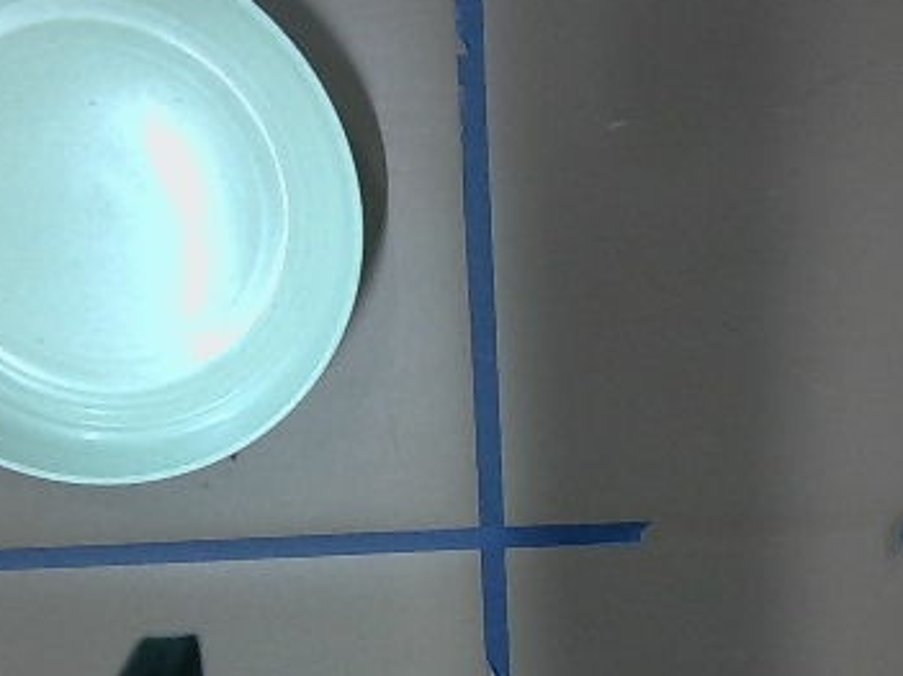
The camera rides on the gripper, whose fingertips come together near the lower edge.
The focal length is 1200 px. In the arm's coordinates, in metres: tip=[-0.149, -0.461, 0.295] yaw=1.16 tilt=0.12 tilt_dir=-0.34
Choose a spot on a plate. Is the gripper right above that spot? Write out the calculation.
Plate: pixel (75, 178)
Spot straight below the gripper: (516, 217)
Offset right in the picture ≈ -0.156 m
Offset up in the picture ≈ 0.018 m
Picture right, in the arm's axes = (cos(yaw), sin(yaw)) = (cos(1.16), sin(1.16)) = (0.399, 0.917)
Picture up, in the arm's axes = (-sin(yaw), cos(yaw)) = (-0.917, 0.399)
Move = offset right · picture right + offset up · picture up = -0.156 · (0.399, 0.917) + 0.018 · (-0.917, 0.399) = (-0.079, -0.136) m
Target = tip + move = (-0.149, -0.461) + (-0.079, -0.136) = (-0.228, -0.597) m
Distance to move = √((-0.079)² + (-0.136)²) = 0.157 m
Lined up (within 0.02 m)? 0.157 ≥ 0.02, so no
